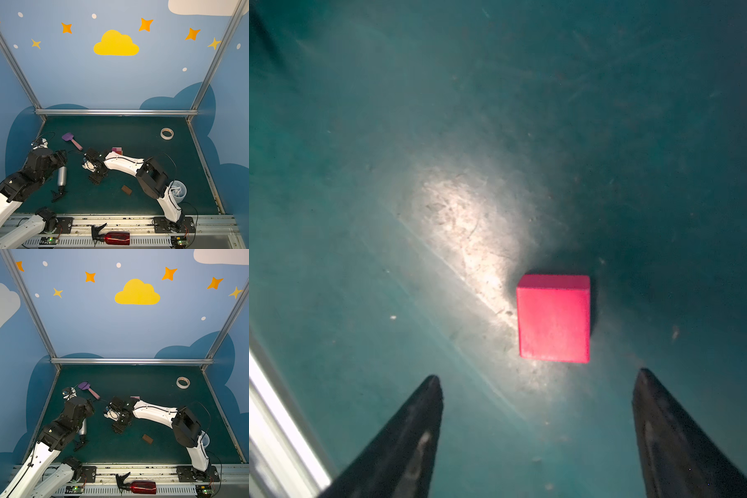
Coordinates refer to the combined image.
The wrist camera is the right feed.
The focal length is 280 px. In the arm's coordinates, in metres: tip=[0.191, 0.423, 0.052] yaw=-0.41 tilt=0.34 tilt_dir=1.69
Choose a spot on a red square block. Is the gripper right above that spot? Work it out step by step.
Red square block: pixel (553, 318)
Where the gripper would land: (537, 346)
Error right in the image ≈ 0.007 m
Error up in the image ≈ 0.013 m
Image right, in the arm's axes = (cos(yaw), sin(yaw)) = (cos(-0.41), sin(-0.41)) = (0.917, -0.399)
Image up, in the arm's axes = (-sin(yaw), cos(yaw)) = (0.399, 0.917)
Move = error right × image right + error up × image up = 0.007 × (0.917, -0.399) + 0.013 × (0.399, 0.917) = (0.012, 0.009) m
New position = tip + move = (0.191, 0.423) + (0.012, 0.009) = (0.203, 0.432) m
Distance to move = √(0.012² + 0.009²) = 0.015 m
Lined up (within 0.02 m)? 0.015 < 0.02, so yes
